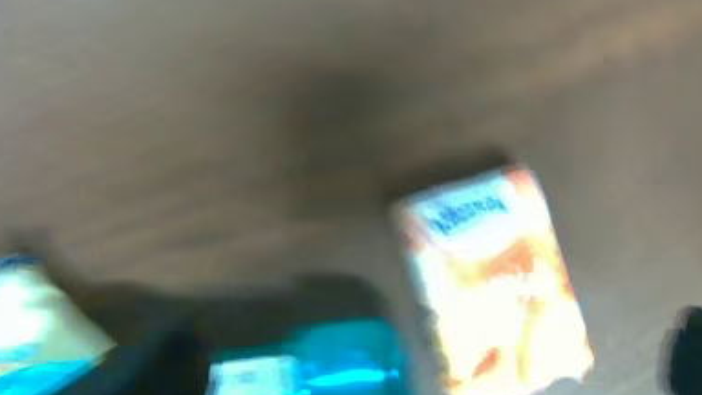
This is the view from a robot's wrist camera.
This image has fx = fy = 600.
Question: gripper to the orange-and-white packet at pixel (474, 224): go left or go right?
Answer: Right

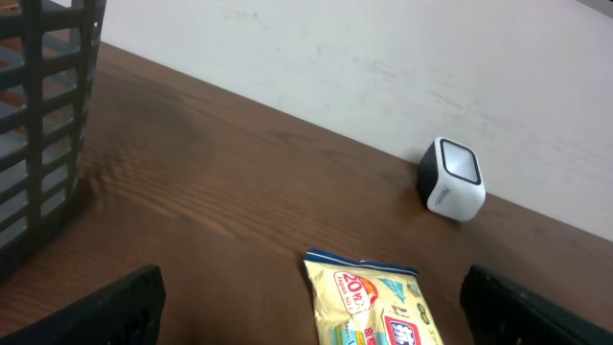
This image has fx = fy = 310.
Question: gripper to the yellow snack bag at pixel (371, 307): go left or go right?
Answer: Right

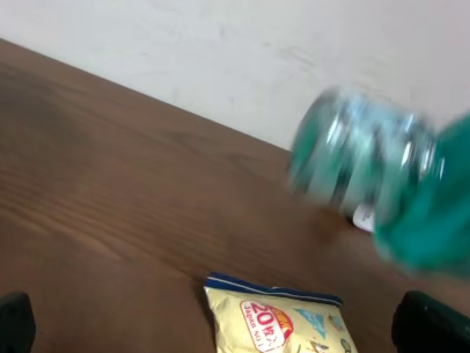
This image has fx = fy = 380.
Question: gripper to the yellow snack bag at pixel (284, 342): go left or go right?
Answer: Right

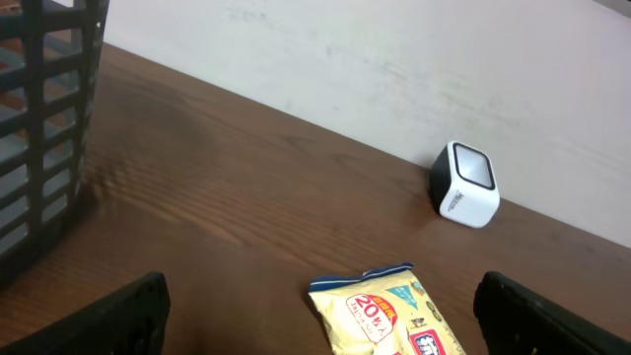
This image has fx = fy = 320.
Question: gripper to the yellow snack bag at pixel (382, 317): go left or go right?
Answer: Right

